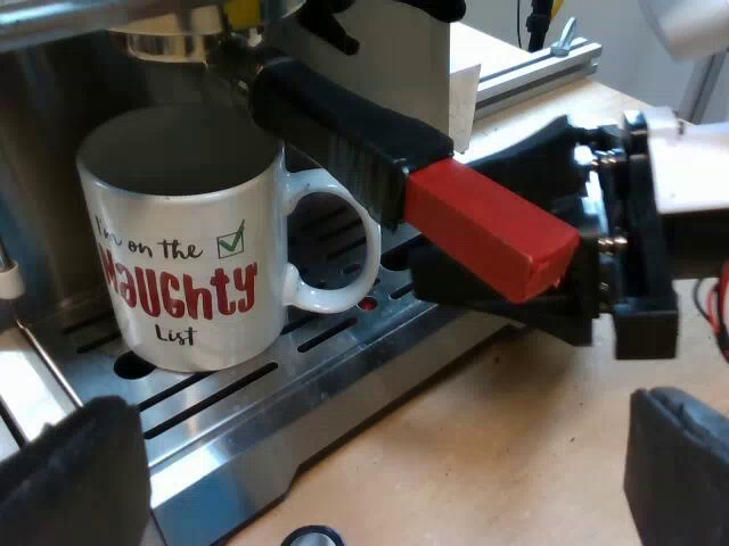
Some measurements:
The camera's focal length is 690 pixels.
Prompt: Is the aluminium rail at column 535, row 68 at less than 90 cm from the camera? Return a boolean.
Response: true

Prompt: Please report the distance between the lens and the wooden table at column 513, row 455. A rough figure will do.
Response: roughly 36 cm

Prompt: Guess how far the metal holder at column 171, row 43 is from the lens. A rough figure will do.
Response: roughly 23 cm

Prompt: Give me the range from the camera to the spot at column 676, row 102. A rough figure will do.
Response: roughly 132 cm

